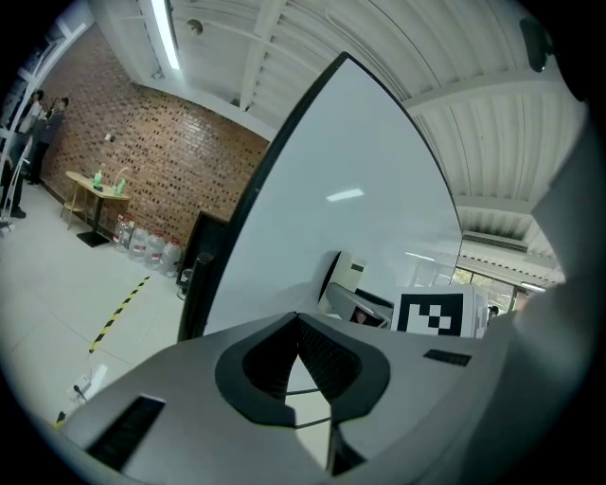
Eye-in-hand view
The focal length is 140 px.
Tell me the distance from the camera to the whiteboard near x=331, y=190. Use millimetres. No need to be exact. Don't use digits.
two hundred forty-six millimetres
Which of the eraser near x=344, y=272 and the spot at x=369, y=226 is the camera farther from?
the spot at x=369, y=226
What's the z-distance of the spot at x=336, y=297 from the camera? Use millimetres. No need to be exact. Don't use digits.
one hundred ninety-nine millimetres
Could you check which is nearer to the camera, the spot at x=245, y=180 or the spot at x=347, y=186?
the spot at x=347, y=186
The spot at x=196, y=154 or the spot at x=403, y=248, which one's closer?
the spot at x=403, y=248
What is the direct line distance between the spot at x=369, y=226 and the whiteboard near x=331, y=190? Use millimetres. No need to be exact. Don't use digits.
one hundred twenty millimetres
What depth does the camera see the spot at x=322, y=248 at? Use millimetres. No need to be exact. Don't use digits.
two hundred fifty-five millimetres
So how far is the eraser near x=344, y=272 from the spot at x=403, y=248? Use millimetres. No need to be exact. Don't use digits.
two hundred sixty-one millimetres
